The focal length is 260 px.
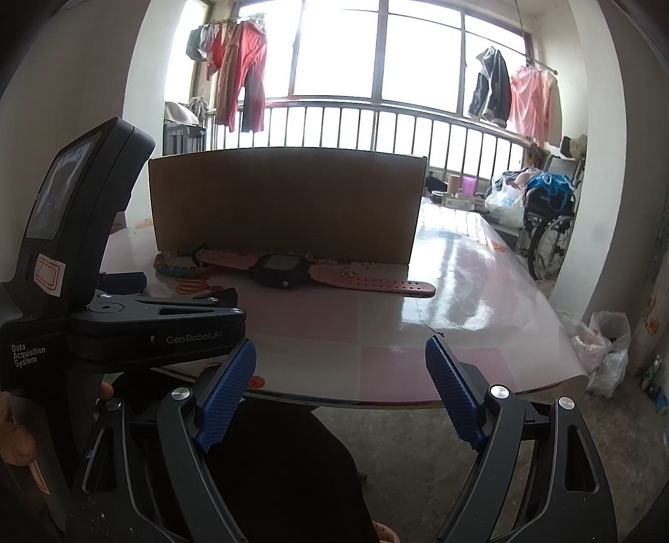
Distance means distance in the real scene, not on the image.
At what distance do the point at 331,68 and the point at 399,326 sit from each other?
1.973 m

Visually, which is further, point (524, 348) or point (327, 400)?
point (524, 348)

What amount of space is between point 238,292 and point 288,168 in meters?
0.091

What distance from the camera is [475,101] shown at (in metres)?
1.228

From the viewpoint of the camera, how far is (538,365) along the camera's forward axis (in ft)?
0.328

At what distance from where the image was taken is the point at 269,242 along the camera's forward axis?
19.2 centimetres

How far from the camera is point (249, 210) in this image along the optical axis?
0.179 meters

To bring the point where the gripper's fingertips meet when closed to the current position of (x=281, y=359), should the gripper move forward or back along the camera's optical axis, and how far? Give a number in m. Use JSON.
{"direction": "back", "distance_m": 0.024}

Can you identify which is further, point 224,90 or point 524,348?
point 224,90

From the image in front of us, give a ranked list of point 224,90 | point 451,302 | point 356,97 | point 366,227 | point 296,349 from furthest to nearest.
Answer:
point 356,97, point 224,90, point 366,227, point 451,302, point 296,349

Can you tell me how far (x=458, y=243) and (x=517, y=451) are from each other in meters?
0.237

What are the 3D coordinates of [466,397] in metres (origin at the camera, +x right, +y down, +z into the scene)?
(0.038, 0.037, 0.065)

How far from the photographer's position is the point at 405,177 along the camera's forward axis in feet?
0.559

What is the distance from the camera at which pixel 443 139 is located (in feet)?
5.038

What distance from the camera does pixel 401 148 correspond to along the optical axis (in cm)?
163.1

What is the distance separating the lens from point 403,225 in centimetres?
18.9

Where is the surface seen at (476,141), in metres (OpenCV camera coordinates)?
(0.973, -0.974, 1.483)

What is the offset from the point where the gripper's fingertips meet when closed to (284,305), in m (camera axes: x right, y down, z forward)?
(-0.034, -0.019, 0.013)

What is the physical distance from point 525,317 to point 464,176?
1.868 m

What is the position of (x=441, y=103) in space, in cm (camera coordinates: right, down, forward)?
(72.5, -125.0, 144.7)

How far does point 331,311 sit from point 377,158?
0.108m

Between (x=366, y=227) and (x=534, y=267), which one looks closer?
(x=366, y=227)

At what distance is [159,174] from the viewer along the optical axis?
0.161m

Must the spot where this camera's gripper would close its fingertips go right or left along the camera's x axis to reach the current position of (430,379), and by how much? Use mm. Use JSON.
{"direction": "right", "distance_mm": 37}

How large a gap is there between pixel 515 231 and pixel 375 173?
0.986 meters

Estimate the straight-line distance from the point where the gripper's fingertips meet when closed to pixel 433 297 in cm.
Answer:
6.9

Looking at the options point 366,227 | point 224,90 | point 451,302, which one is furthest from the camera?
point 224,90
